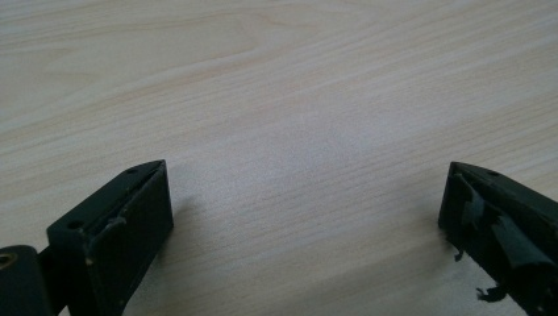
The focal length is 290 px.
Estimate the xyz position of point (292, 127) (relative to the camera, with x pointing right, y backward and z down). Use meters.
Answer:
(0.006, -0.118, -0.013)

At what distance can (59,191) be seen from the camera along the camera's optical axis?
4.25 inches

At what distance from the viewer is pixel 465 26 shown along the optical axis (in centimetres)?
14.0

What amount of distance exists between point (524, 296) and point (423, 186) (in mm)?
50

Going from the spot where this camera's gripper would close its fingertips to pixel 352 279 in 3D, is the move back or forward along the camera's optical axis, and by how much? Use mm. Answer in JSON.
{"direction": "back", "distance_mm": 20}

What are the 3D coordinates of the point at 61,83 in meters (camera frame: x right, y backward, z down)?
(-0.100, -0.130, -0.034)

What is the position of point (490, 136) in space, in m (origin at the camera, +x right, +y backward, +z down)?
(0.085, -0.114, -0.009)

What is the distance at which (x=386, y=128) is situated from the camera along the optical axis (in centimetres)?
11.7

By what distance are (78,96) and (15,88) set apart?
0.031 m

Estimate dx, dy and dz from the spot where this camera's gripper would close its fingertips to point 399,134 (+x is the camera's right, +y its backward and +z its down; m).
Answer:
(0.039, -0.002, -0.017)

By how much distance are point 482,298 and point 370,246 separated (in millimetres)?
36

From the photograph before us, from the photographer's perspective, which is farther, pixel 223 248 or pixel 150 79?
pixel 150 79

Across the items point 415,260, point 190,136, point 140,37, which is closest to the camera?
point 415,260

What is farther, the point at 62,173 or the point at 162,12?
the point at 162,12

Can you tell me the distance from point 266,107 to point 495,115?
9.6 centimetres

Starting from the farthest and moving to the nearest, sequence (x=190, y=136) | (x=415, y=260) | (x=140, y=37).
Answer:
(x=140, y=37)
(x=190, y=136)
(x=415, y=260)

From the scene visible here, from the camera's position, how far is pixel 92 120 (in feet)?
0.398

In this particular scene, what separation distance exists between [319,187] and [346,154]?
0.70 inches

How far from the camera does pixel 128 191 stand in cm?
7.1

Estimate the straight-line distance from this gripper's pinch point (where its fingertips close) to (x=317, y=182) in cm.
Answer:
0.8

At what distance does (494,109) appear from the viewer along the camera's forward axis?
0.390 feet

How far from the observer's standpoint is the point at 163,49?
0.138m

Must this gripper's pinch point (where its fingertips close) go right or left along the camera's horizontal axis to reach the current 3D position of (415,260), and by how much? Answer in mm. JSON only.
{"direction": "right", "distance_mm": 36}

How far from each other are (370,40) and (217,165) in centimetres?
9.5

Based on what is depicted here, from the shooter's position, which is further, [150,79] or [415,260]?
[150,79]

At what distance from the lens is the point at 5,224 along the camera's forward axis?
0.338 ft

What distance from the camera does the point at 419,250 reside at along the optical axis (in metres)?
0.097
